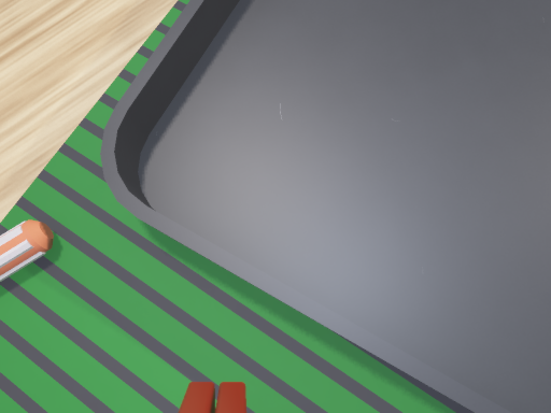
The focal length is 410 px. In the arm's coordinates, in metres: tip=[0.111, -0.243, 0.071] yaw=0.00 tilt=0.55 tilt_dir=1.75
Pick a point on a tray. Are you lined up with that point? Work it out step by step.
Tray: pixel (363, 174)
Going straight down, the gripper lands at: (255, 369)
Offset right in the picture ≈ 0.041 m
Offset up in the picture ≈ 0.073 m
Picture right, in the arm's axes = (cos(yaw), sin(yaw)) = (cos(0.00), sin(0.00)) = (1.000, 0.000)
Picture up, in the arm's axes = (-sin(yaw), cos(yaw)) = (0.000, 1.000)
Move = offset right × picture right + offset up × picture up = 0.041 × (1.000, 0.000) + 0.073 × (0.000, 1.000) = (0.041, 0.073) m
Goal = tip + move = (0.111, -0.243) + (0.041, 0.073) = (0.152, -0.170) m
Length of the move = √(0.041² + 0.073²) = 0.084 m
Lined up (within 0.02 m)? 0.084 ≥ 0.02, so no
